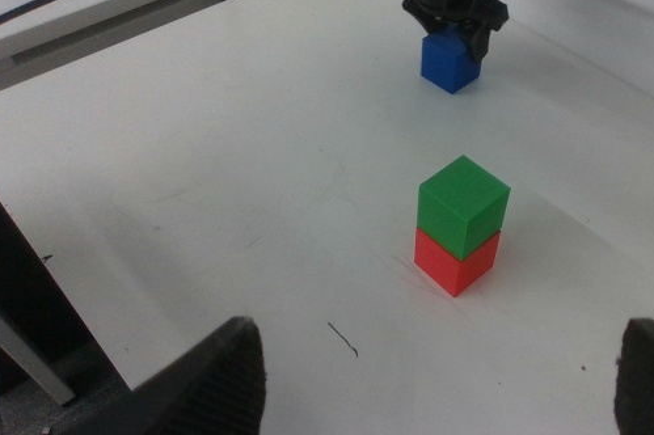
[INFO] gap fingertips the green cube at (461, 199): 32.7 centimeters
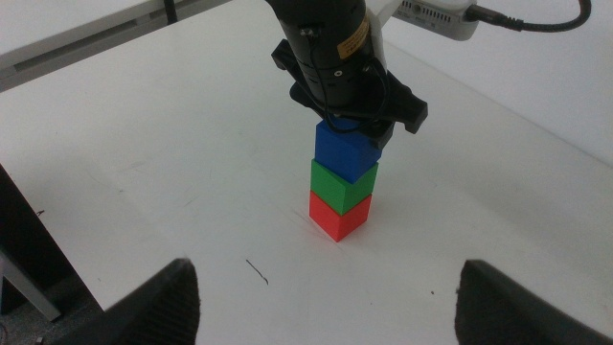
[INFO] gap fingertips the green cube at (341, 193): 32.6 centimeters
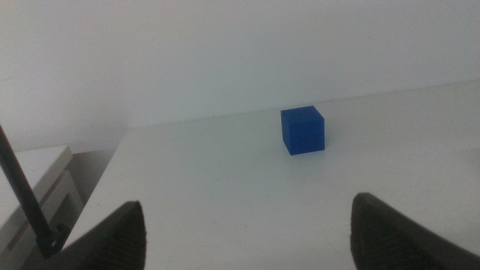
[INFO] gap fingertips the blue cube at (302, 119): 36.7 centimeters
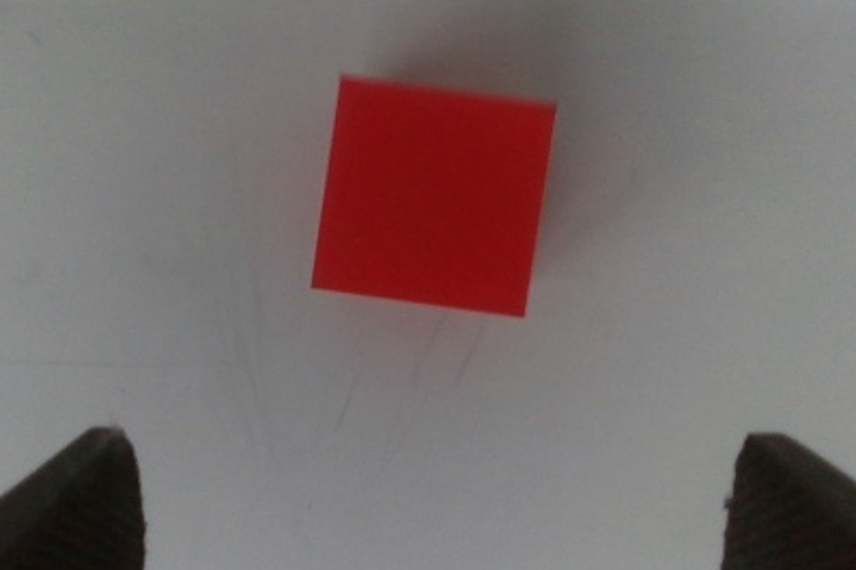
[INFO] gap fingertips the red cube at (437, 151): 11.4 centimeters
